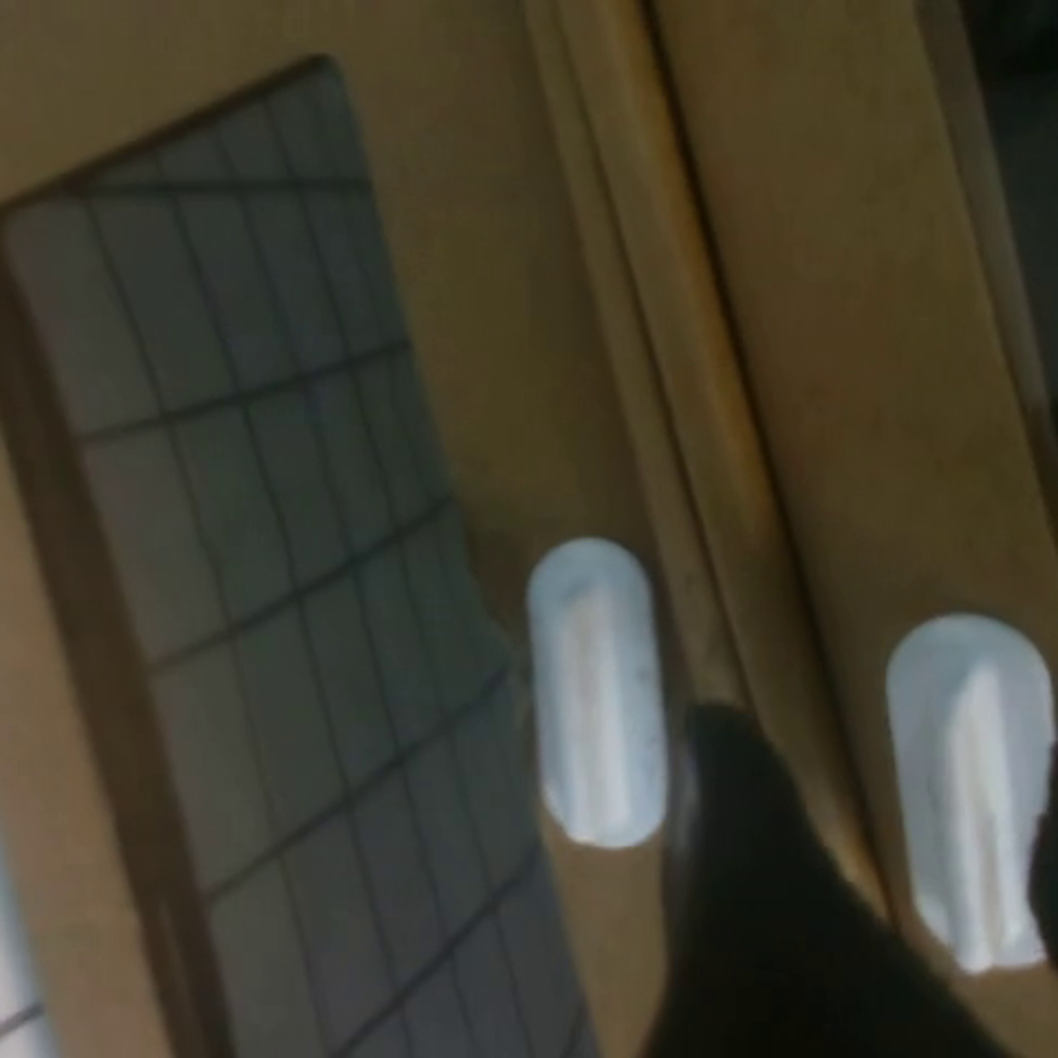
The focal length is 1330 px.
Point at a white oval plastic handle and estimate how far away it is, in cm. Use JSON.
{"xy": [587, 594], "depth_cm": 17.0}
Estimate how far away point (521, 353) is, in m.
0.173
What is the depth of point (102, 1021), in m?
0.233
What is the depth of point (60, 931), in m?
0.234
